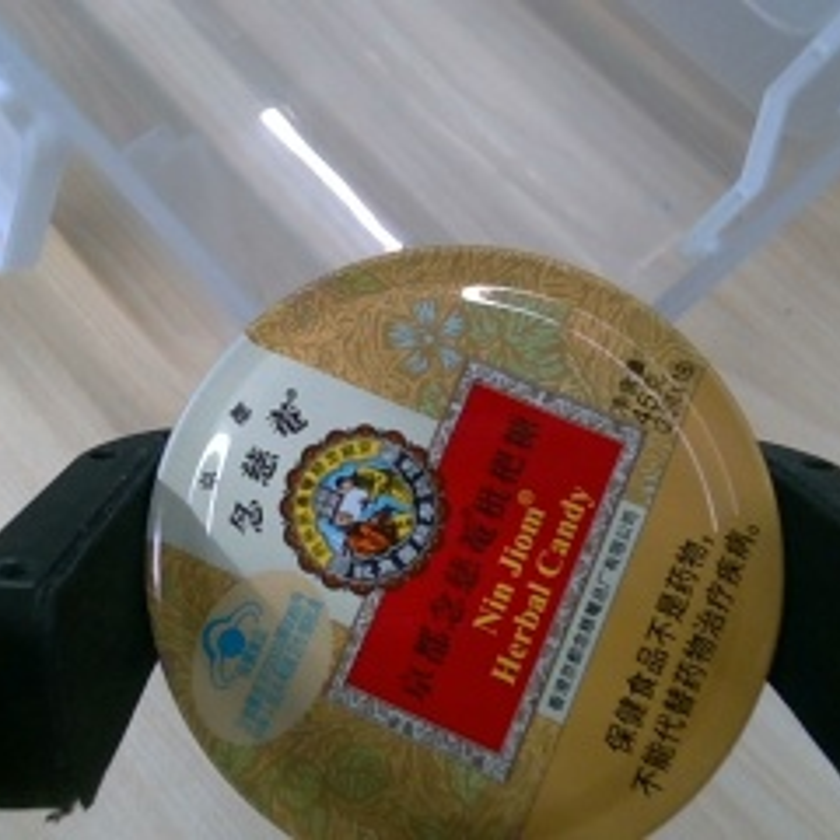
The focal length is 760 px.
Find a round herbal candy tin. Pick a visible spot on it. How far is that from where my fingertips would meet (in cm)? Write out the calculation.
Where the fingertips would meet: pixel (430, 463), depth ≈ 11.2 cm
Round herbal candy tin: pixel (467, 572), depth ≈ 6.9 cm
Forward = object depth - fingertip depth = 6.9 - 11.2 = -4.3 cm
Right of the fingertips ≈ 0.0 cm
Down from the fingertips ≈ 0.7 cm
Straight-line distance = √(forward² + right² + down²) = √((-4.3)² + 0.0² + 0.7²) = 4.4 cm
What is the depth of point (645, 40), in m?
0.290
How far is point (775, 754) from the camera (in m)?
0.226
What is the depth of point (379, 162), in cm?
27.4
